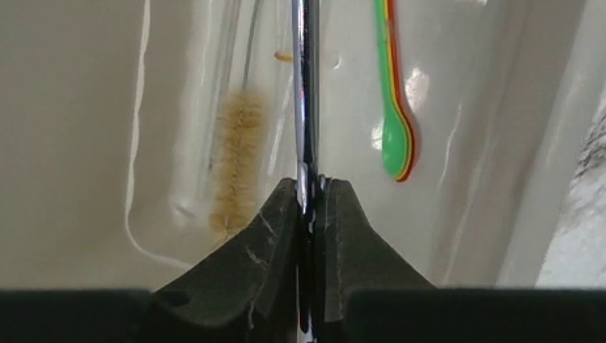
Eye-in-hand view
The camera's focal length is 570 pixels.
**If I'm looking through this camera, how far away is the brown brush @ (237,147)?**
~33.4 cm

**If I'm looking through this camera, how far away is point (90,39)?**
~25.8 cm

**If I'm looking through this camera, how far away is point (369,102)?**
~30.6 cm

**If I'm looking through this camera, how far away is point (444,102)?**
~29.6 cm

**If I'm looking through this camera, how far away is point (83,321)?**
~3.5 cm

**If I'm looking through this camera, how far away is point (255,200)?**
~33.2 cm

